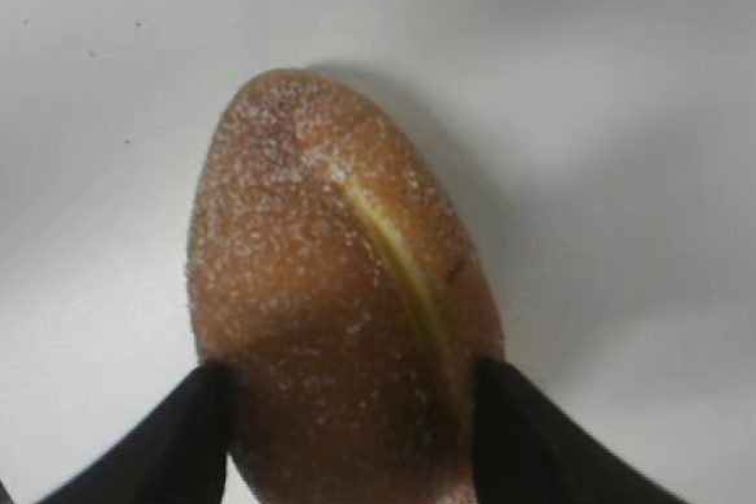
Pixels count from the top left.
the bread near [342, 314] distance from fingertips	0.8 inches
